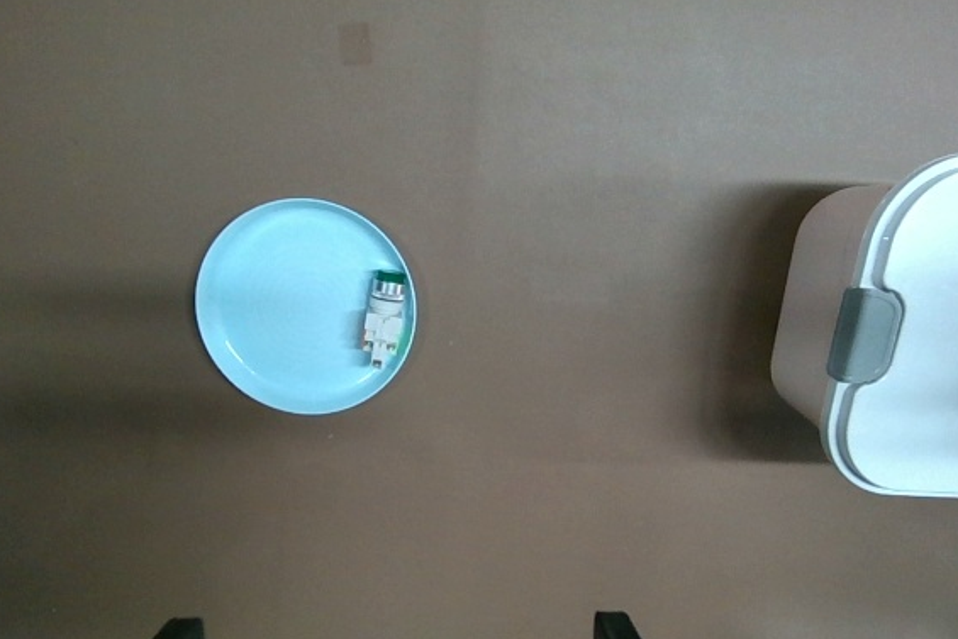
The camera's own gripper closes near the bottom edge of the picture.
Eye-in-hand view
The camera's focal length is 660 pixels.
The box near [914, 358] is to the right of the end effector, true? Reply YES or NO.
YES
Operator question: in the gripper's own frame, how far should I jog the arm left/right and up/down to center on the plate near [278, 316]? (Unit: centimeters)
left 13 centimeters / up 8 centimeters
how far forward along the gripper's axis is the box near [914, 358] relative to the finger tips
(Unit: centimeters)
approximately 28 centimeters
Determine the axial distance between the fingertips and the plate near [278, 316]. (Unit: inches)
approximately 16 inches
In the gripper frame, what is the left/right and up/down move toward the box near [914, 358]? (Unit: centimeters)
right 33 centimeters / up 5 centimeters
